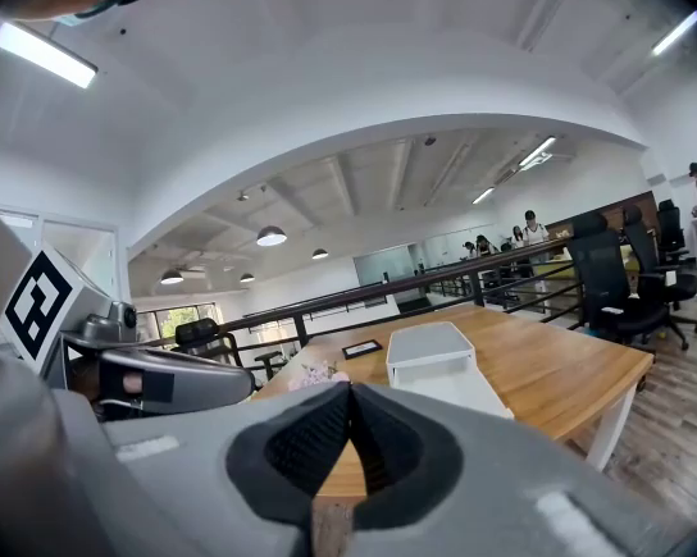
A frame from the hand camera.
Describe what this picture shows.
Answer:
A wide-angle view past a gripper's dark fingers shows a wooden table with a white and grey drawer-like container on it, in an office with black chairs, railings and people in the background.
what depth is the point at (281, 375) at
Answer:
Roughly 2.2 ft
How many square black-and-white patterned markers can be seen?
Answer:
Just one.
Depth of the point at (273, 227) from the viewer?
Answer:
Roughly 10.4 ft
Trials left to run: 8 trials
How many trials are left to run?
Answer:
There are 8 trials left to run.
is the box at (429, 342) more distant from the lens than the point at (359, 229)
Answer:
No
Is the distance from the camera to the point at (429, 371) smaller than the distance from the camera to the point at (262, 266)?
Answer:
Yes
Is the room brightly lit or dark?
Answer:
The room is brightly lit.
